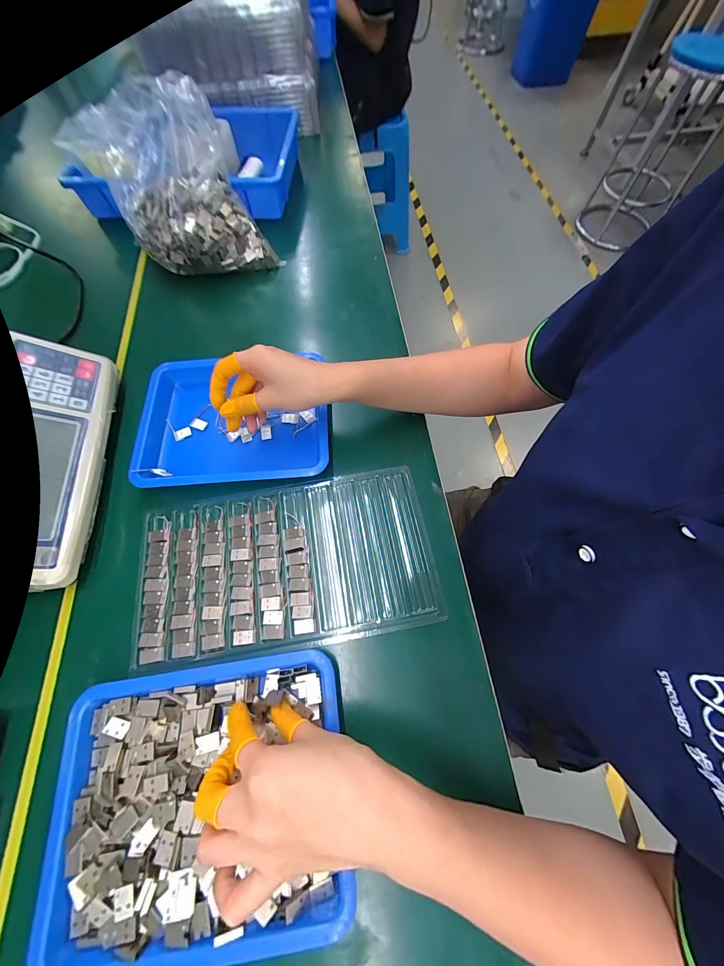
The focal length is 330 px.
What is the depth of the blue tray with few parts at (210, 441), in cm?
39.5
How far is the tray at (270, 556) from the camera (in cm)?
33.4
